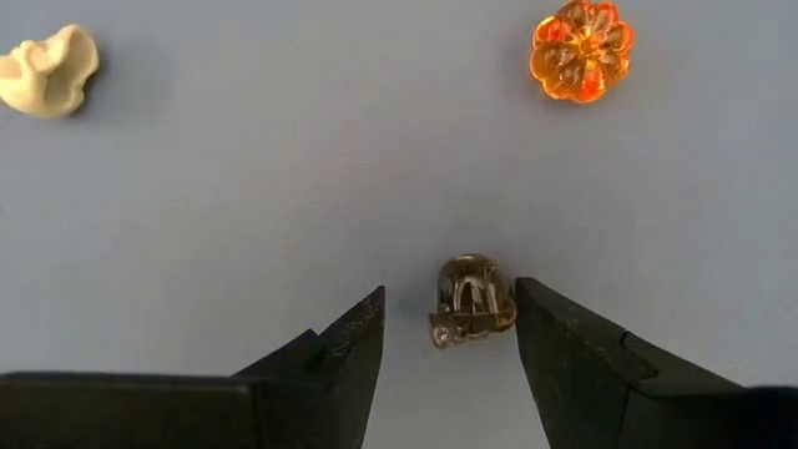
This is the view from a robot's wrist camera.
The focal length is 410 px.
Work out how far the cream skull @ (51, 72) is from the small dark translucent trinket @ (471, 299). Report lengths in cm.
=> About 11.4 cm apart.
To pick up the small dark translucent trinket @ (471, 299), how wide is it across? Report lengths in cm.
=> I'd estimate 1.9 cm.
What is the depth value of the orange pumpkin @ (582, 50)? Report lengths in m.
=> The depth is 0.093 m.
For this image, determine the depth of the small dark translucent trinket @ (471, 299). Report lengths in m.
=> Around 0.096 m.
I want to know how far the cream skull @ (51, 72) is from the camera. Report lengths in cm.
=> I'd say 9.5 cm.
